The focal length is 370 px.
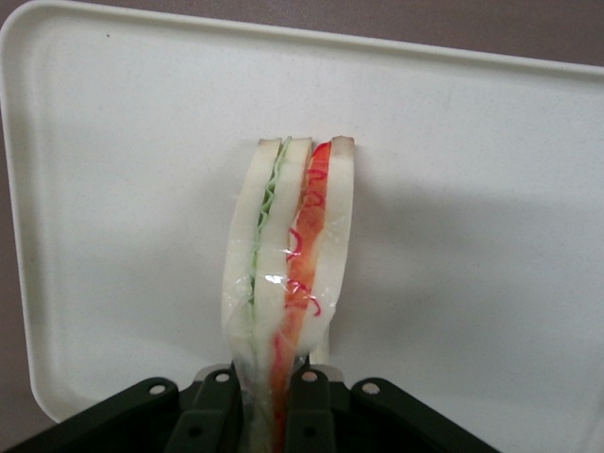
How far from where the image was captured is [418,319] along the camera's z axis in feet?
0.72

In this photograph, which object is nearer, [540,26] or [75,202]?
[540,26]

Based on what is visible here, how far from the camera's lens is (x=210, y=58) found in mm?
189

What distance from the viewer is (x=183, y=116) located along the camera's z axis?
19.8cm

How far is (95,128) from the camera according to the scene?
8.06 inches

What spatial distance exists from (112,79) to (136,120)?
24 mm

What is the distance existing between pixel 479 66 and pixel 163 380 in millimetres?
193

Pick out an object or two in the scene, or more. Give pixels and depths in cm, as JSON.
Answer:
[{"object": "sandwich", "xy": [293, 256], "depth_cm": 13.5}]

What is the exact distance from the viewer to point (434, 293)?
0.21 metres

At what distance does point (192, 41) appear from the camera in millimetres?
188

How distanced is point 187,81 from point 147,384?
15.2 cm

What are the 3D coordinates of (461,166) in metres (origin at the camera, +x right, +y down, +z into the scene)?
(0.083, -0.034, 0.193)

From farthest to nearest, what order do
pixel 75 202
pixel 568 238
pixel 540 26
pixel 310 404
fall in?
pixel 75 202
pixel 568 238
pixel 540 26
pixel 310 404

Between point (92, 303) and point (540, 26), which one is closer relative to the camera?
point (540, 26)

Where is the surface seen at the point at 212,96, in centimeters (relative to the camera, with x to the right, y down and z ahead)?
(-4.9, -7.2, 19.4)

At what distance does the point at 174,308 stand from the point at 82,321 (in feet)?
0.22

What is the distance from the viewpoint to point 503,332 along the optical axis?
0.22m

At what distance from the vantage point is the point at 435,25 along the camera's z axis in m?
0.18
